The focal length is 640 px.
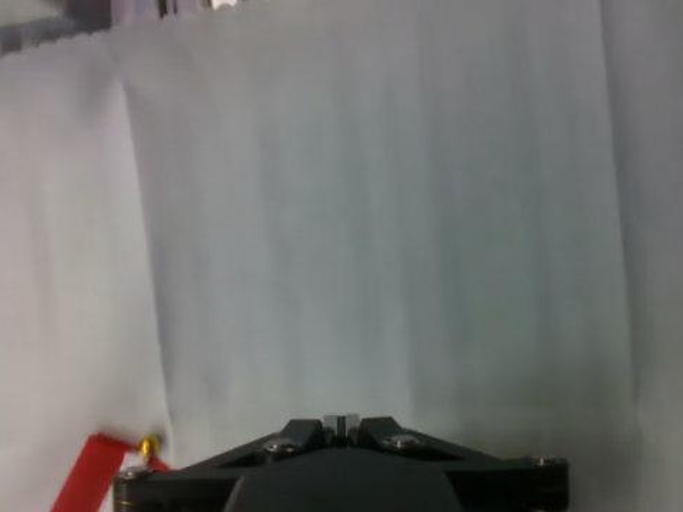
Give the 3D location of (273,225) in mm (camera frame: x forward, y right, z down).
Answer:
(306, -32, -15)

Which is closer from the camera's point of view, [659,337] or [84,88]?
[659,337]

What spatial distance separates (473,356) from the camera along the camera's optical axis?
11.78 inches

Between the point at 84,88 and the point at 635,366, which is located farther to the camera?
the point at 84,88

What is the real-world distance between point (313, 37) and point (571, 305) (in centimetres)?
17.1

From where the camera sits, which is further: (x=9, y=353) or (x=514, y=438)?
(x=9, y=353)

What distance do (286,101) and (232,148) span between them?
34 mm

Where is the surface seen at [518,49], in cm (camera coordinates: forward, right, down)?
(28.7, 8.0, -9.3)

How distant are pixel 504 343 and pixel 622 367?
0.175 ft

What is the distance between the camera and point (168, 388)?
1.041 ft

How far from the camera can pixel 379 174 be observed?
0.978ft

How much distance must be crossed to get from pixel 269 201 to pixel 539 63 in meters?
0.138

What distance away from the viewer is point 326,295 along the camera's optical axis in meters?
0.305

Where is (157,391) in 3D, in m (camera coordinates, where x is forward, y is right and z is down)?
(0.318, -0.090, 0.066)

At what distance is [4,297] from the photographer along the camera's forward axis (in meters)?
0.323

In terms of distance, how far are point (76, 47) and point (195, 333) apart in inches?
5.82

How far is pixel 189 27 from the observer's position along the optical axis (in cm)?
30.4

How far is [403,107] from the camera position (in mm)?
295

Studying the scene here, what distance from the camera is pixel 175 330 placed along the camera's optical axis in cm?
31.5

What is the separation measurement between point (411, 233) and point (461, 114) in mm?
59

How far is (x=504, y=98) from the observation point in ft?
0.949
